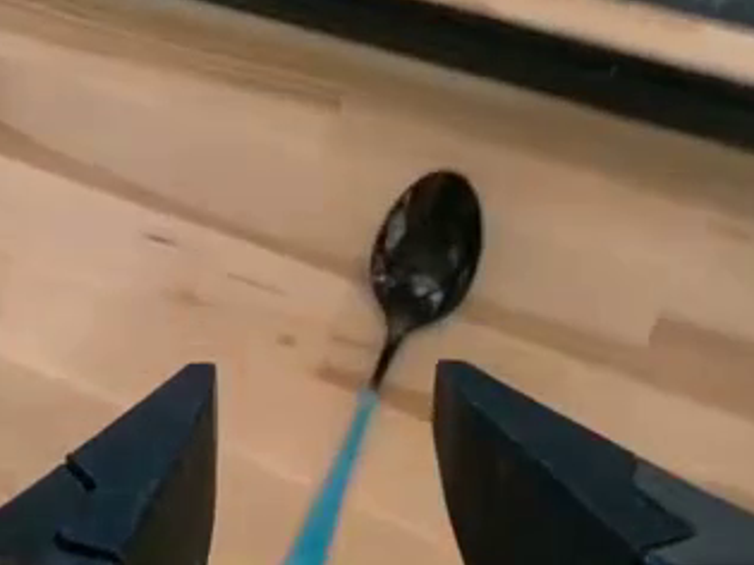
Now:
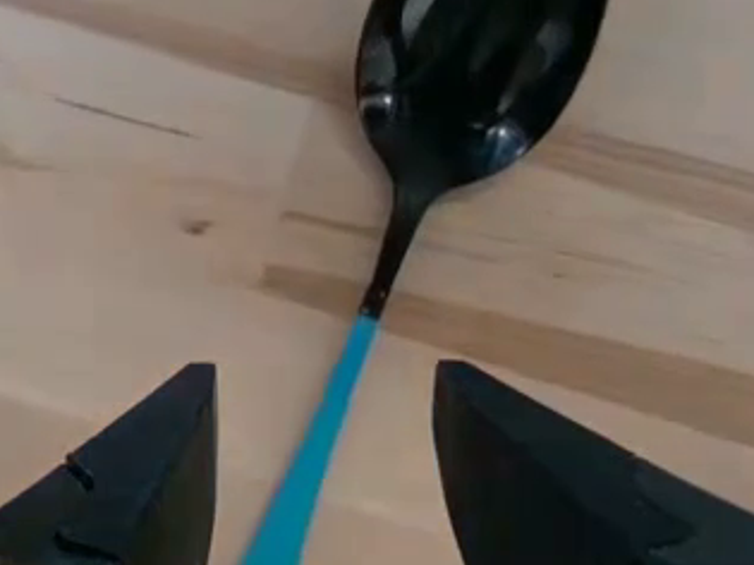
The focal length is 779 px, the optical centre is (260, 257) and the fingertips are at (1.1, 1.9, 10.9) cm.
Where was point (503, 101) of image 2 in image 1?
[436, 283]
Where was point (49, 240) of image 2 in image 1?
[208, 344]
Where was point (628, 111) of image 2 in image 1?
[507, 291]
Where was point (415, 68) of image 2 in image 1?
[393, 265]
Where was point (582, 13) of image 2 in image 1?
[468, 244]
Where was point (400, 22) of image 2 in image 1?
[385, 245]
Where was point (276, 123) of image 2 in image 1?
[329, 289]
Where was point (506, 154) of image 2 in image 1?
[441, 308]
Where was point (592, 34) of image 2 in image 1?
[476, 255]
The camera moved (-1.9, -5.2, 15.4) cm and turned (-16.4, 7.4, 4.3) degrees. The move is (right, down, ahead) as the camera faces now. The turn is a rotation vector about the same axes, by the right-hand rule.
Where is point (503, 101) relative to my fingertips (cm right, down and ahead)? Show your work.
Match in image 1: (436, 283)
Lens distortion: small
Corrected for the turn = (436, 283) rotated by (16.4, -7.4, -4.3) degrees = (329, 48)
Shift in x = 329 - 503 = -174 px
Pixels from centre = 329 - 260 = 69 px
Depth = (focal length * move right - pixels from centre * move ahead) / shift = (779 * (-1.9) - 69 * 15.4) / (-174) = (-1480.1 - 1062.6) / (-174) = -2542.7 / (-174) = 14.6 cm
Right of the camera = (x - centre x) * depth / focal length = (503 - 260) * 14.6 / 779 = 4.6 cm
Down from the camera = (y - centre y) * depth / focal length = (101 - 257) * 14.6 / 779 = -2.9 cm
From the fingertips = (right, down, depth) - fingertips = (4.6, -2.9, 14.6) - (1.1, 1.9, 10.9) = (3.5, -4.8, 3.7) cm
Between the fingers? no
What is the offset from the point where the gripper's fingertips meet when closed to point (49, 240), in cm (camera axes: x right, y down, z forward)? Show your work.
Match in image 1: (208, 344)
Lens distortion: small
Corrected for the turn = (208, 344) rotated by (16.4, -7.4, -4.3) degrees = (102, 126)
Shift in y = 126 - 240 = -114 px
Pixels from centre = 126 - 257 = -131 px
Depth = (focal length * move down - pixels from centre * move ahead) / shift = (779 * (-5.2) - (-131) * 15.4) / (-114) = (-4050.8 - (-2017.4)) / (-114) = -2033.4 / (-114) = 17.8 cm
Right of the camera = (x - centre x) * depth / focal length = (49 - 260) * 17.8 / 779 = -4.8 cm
Down from the camera = (y - centre y) * depth / focal length = (240 - 257) * 17.8 / 779 = -0.4 cm
From the fingertips = (right, down, depth) - fingertips = (-4.8, -0.4, 17.8) - (1.1, 1.9, 10.9) = (-5.9, -2.3, 6.9) cm
Between the fingers? no
